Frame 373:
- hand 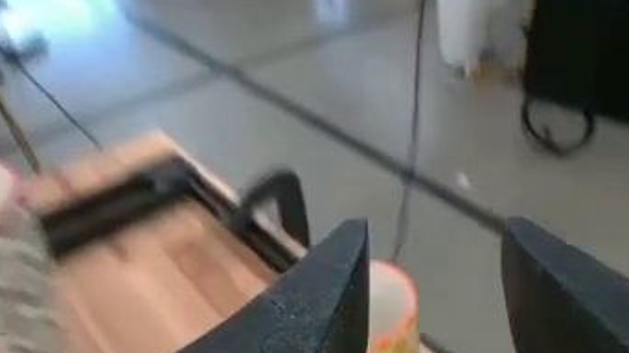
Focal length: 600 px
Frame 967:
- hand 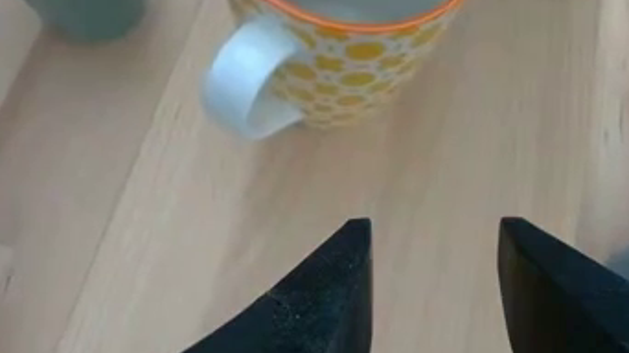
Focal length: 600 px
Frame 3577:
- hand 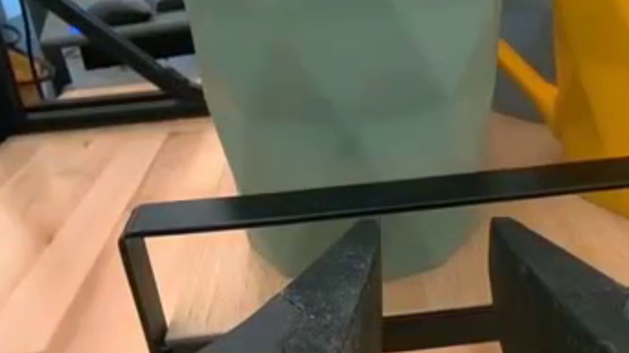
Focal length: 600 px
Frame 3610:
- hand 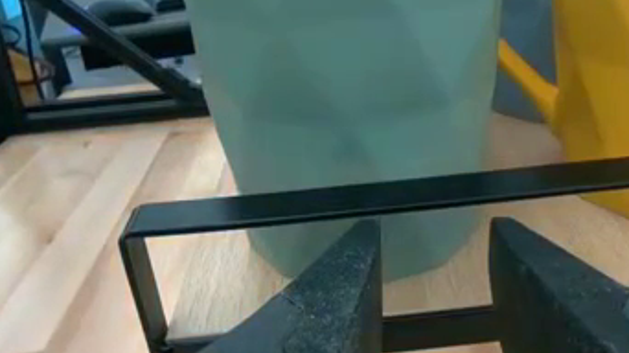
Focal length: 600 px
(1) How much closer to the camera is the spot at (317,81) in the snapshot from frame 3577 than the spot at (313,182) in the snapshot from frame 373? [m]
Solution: 2.12 meters
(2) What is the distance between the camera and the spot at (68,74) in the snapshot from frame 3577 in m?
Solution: ~0.96 meters
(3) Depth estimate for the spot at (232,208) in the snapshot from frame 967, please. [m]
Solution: ~0.26 meters
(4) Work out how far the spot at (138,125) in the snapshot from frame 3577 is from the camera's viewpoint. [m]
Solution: ~0.74 meters
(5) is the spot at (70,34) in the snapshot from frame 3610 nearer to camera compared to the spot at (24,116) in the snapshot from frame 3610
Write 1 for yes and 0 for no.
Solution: 0
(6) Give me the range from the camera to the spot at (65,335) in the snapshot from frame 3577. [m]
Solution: ~0.40 meters
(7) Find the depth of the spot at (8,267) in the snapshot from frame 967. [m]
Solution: ~0.39 meters
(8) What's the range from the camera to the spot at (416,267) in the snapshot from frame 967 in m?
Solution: ~0.26 meters
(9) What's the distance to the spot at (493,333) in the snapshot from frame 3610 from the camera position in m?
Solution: ~0.15 meters
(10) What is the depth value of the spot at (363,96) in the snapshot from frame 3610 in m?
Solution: ~0.15 meters
